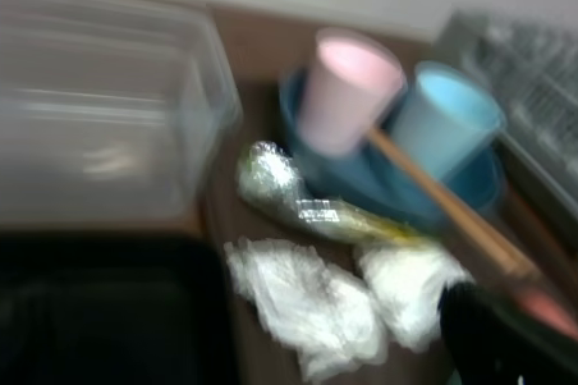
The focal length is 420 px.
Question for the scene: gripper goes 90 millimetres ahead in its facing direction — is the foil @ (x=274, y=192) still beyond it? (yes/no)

Yes.

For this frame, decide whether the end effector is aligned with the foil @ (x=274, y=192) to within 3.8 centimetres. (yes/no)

No.

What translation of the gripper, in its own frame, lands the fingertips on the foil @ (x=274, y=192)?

Right by 18 millimetres / down by 91 millimetres / forward by 198 millimetres.

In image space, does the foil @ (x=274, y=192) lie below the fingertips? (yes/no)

No.

